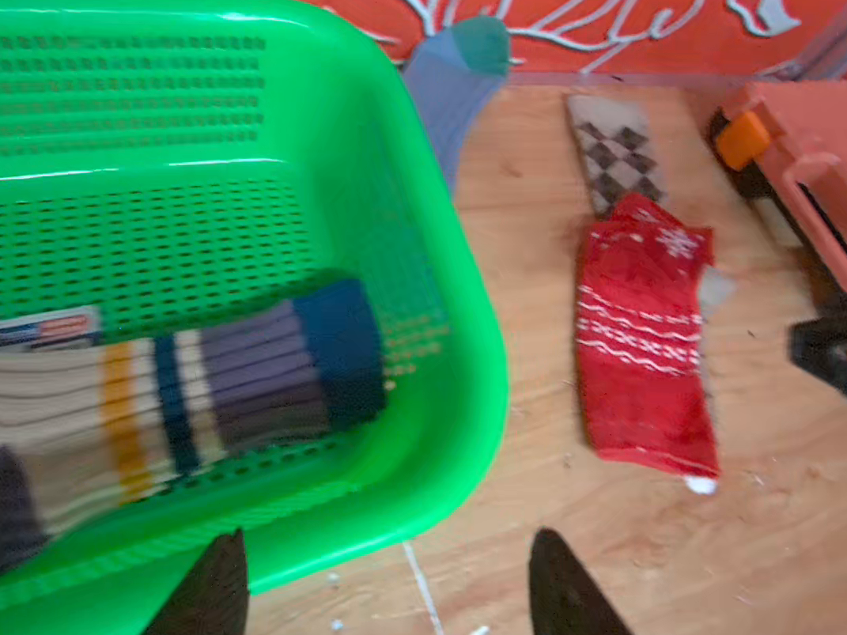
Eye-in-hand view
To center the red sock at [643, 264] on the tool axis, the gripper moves 17.9 centimetres to the right and 8.0 centimetres down.
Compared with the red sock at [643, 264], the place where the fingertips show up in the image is lower.
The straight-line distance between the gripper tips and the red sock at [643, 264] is 32.6 centimetres.
